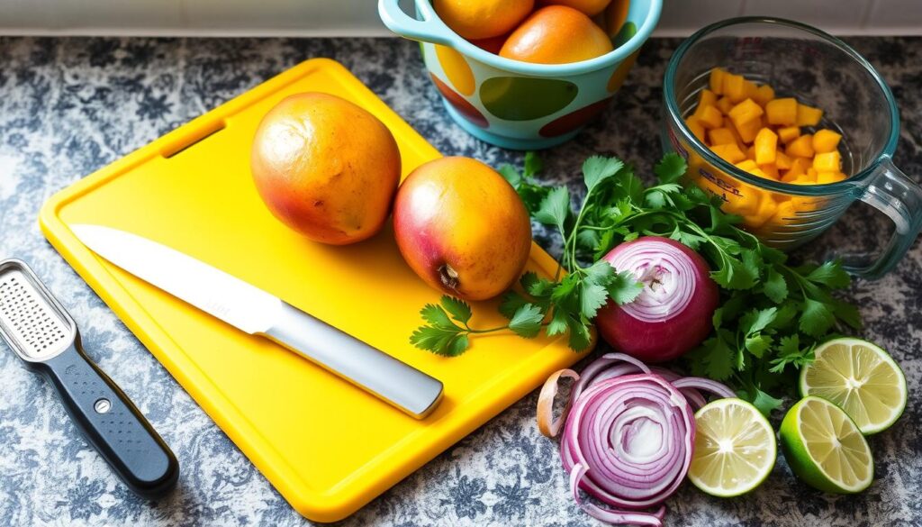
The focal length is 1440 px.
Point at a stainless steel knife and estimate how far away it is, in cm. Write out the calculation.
Pixel: (266, 318)
Opposite edges: (76, 224), (438, 402)
Apparent size = √((438 − 76)² + (402 − 224)²) = 403 px
Real size ≈ 24.5 cm
Distance = focal length × real size ÷ apparent size = 1440 × 24.5 ÷ 403 = 87.5 cm
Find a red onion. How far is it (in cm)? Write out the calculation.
Pixel: (660, 300)
Opposite edges: (646, 361), (673, 240)
Apparent size = √((673 − 646)² + (361 − 240)²) = 124 px
Real size ≈ 7.4 cm
Distance = focal length × real size ÷ apparent size = 1440 × 7.4 ÷ 124 = 85.9 cm
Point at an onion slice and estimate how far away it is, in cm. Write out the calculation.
Pixel: (548, 404)
Opposite edges: (545, 435), (562, 369)
Apparent size = √((562 − 545)² + (435 − 369)²) = 68 px
Real size ≈ 4.0 cm
Distance = focal length × real size ÷ apparent size = 1440 × 4.0 ÷ 68 = 84.7 cm
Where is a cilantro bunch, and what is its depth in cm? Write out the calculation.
Pixel: (687, 217)
Opposite edges: (429, 305), (856, 313)
Apparent size = √((856 − 429)² + (313 − 305)²) = 427 px
Real size ≈ 26.2 cm
Distance = focal length × real size ÷ apparent size = 1440 × 26.2 ÷ 427 = 88.4 cm
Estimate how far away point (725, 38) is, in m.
0.98
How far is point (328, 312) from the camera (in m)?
0.90
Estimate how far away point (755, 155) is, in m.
0.94
